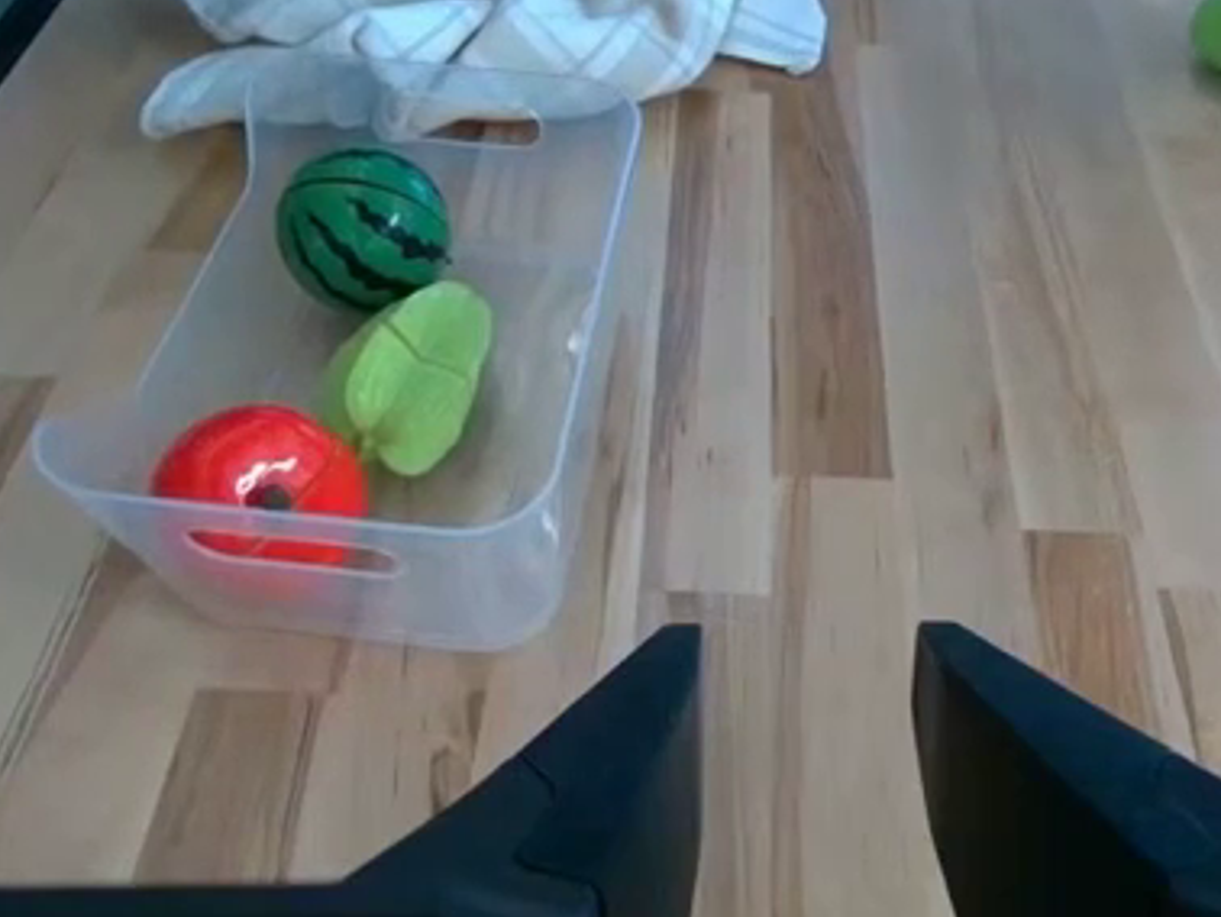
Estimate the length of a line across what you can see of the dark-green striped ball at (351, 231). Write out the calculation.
Physical size ≈ 5.9 cm
Edges: (286, 264), (436, 189)
Apparent size = √((436 - 286)² + (264 - 189)²) = 168 px
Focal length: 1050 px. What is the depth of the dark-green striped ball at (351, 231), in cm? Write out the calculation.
Distance from the camera = focal length × physical size / apparent size = 1050 × 5.9 / 168 = 36.9 cm
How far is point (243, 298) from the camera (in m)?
0.409
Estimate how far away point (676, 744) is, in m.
0.080
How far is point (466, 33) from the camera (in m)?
0.437
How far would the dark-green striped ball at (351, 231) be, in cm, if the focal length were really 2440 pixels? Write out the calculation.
Distance from the camera = focal length × physical size / apparent size = 2440 × 5.9 / 168 = 85.7 cm
